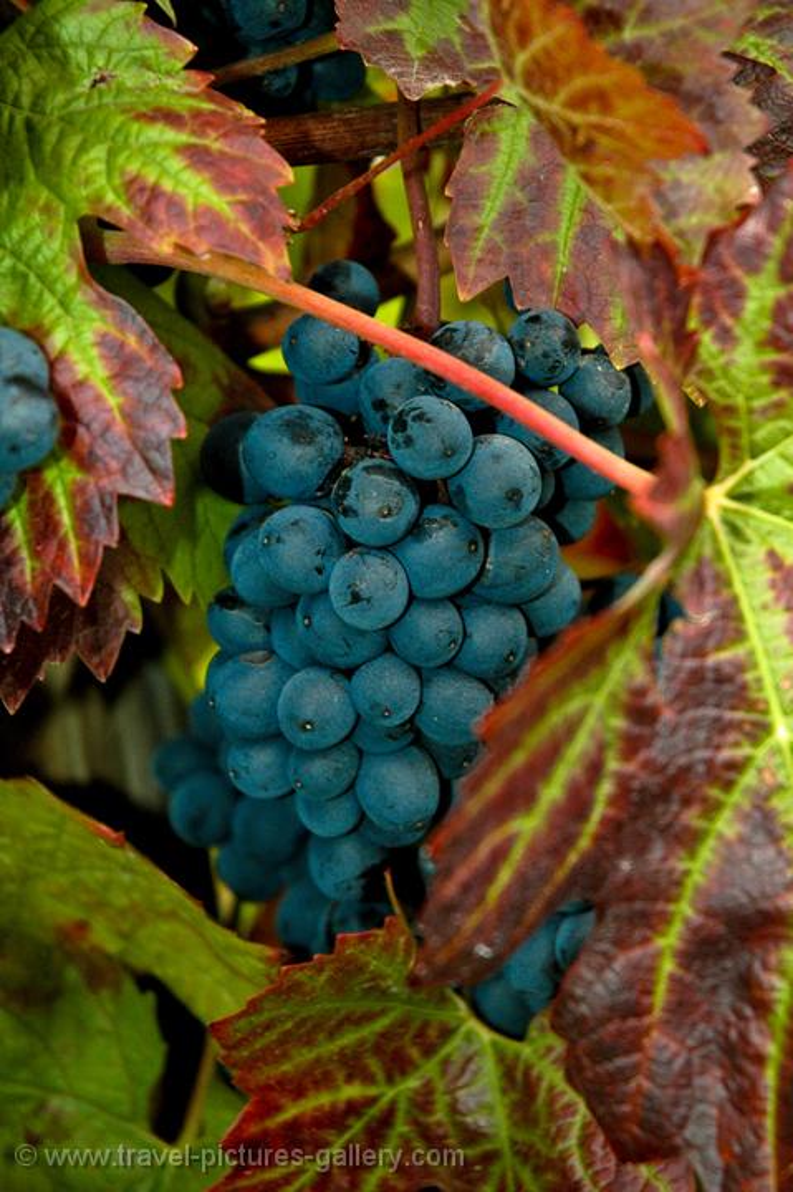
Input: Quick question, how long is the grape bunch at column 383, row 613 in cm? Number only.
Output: 11.9
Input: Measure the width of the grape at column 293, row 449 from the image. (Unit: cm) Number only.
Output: 1.7
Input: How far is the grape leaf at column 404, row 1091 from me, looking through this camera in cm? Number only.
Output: 39.6
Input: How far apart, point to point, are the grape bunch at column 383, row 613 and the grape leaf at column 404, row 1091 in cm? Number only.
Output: 9.3
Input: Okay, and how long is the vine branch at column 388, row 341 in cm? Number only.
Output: 9.8
